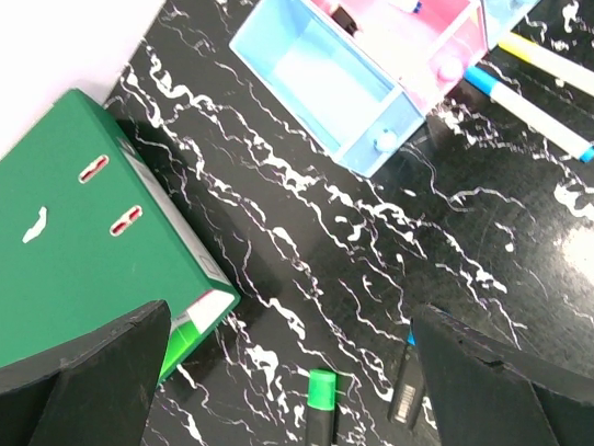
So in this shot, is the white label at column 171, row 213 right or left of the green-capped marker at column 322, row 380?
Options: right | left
left

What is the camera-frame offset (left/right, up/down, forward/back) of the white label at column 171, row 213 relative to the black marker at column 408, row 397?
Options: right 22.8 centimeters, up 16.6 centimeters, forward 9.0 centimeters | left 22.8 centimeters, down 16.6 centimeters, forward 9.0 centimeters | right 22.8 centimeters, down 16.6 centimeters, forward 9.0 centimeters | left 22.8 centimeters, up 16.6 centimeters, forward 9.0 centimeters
left 22.8 centimeters, up 16.6 centimeters, forward 9.0 centimeters

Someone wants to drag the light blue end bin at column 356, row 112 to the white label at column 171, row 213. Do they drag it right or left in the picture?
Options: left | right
left

